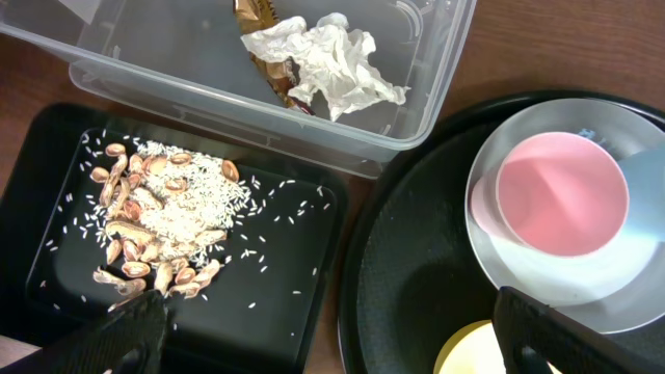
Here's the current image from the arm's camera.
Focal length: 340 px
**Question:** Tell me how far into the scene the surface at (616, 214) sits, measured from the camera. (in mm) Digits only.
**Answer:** 201

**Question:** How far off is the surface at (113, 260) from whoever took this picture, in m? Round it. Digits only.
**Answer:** 0.29

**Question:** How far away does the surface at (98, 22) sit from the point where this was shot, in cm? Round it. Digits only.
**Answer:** 31

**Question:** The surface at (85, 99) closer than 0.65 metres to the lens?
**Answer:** yes

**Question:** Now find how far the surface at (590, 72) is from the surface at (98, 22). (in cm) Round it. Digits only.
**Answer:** 46

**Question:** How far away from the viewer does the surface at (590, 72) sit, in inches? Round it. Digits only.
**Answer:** 12

